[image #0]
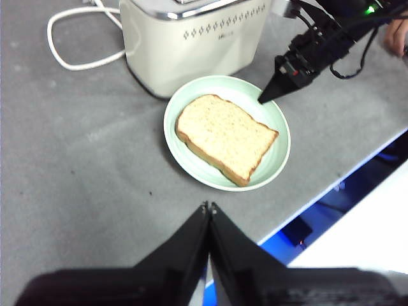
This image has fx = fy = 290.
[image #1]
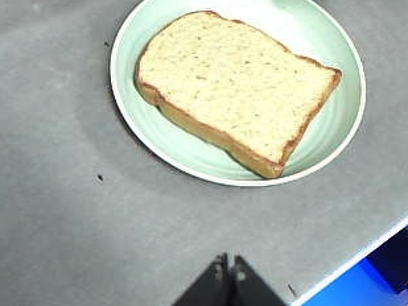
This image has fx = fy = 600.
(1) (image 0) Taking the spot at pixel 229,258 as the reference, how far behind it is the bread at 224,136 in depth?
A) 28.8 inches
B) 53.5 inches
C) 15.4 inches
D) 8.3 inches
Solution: C)
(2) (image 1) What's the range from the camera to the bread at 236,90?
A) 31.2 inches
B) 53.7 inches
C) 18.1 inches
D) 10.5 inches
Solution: C)
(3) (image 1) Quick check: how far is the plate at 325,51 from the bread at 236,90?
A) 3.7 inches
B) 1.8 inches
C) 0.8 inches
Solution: A)
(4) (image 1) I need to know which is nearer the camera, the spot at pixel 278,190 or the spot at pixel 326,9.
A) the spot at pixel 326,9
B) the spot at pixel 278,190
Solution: B)
